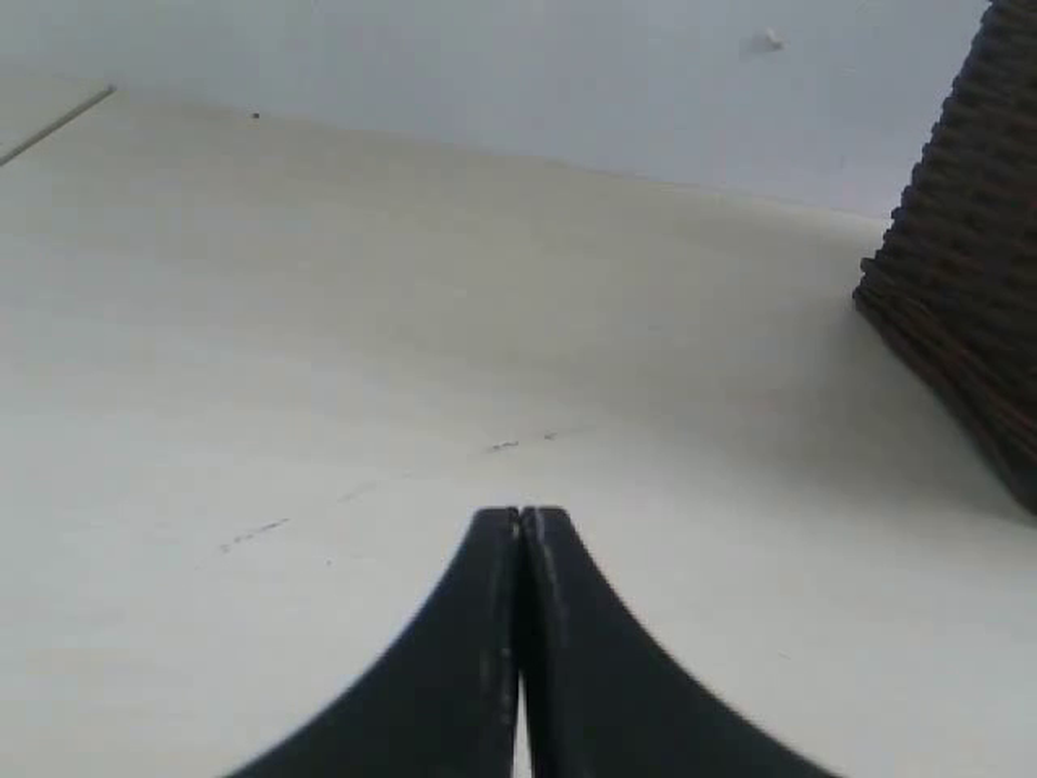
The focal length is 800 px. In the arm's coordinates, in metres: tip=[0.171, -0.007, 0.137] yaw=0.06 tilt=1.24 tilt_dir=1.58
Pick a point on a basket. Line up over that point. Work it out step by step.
Basket: pixel (972, 310)
Spot straight below the gripper: below the image
Offset right in the image ≈ 0.287 m
Offset up in the image ≈ 0.302 m
Image right, in the arm's axes = (cos(yaw), sin(yaw)) = (cos(0.06), sin(0.06)) = (0.998, 0.060)
Image up, in the arm's axes = (-sin(yaw), cos(yaw)) = (-0.060, 0.998)
Move = offset right × image right + offset up × image up = 0.287 × (0.998, 0.060) + 0.302 × (-0.060, 0.998) = (0.268, 0.319) m
New position = tip + move = (0.171, -0.007) + (0.268, 0.319) = (0.439, 0.312) m
Distance to move = √(0.268² + 0.319²) = 0.417 m
Lined up already (within 0.02 m)? 0.417 ≥ 0.02, so no
